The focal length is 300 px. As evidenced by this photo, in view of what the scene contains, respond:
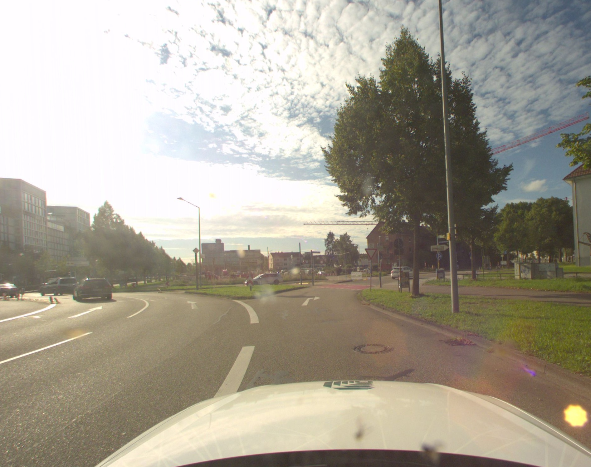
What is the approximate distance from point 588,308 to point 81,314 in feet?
59.3

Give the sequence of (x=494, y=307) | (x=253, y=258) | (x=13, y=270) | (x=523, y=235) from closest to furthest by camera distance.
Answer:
(x=494, y=307) < (x=253, y=258) < (x=523, y=235) < (x=13, y=270)

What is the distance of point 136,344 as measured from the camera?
282 inches

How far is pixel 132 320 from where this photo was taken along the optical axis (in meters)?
11.2

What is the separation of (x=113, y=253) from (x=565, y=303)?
61.3 meters

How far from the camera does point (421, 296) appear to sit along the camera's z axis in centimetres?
1298

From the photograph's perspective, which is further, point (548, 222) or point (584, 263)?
point (548, 222)

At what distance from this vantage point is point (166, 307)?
15.5 meters

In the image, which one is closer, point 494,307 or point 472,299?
point 494,307

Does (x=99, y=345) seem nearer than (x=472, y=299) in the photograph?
Yes

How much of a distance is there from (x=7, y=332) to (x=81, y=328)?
6.06ft

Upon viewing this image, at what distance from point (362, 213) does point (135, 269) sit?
64734 mm

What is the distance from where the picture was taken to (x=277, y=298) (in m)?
17.6

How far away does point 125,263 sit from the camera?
5633 cm

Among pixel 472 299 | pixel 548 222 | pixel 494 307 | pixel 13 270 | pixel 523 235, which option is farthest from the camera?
pixel 13 270

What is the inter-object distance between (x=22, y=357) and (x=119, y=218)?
59.7 m

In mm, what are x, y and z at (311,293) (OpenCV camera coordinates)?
(1203, 4026, 20245)

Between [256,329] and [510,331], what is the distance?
6.03 m

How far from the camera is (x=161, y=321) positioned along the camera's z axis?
1052 centimetres

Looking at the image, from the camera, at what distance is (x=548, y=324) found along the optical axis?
5.59 m

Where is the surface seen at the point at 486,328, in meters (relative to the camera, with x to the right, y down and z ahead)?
(3.99, 1.93, 5.59)

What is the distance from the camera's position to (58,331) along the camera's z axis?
375 inches

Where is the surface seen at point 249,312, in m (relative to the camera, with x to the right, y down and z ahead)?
(-1.65, 3.00, 11.68)
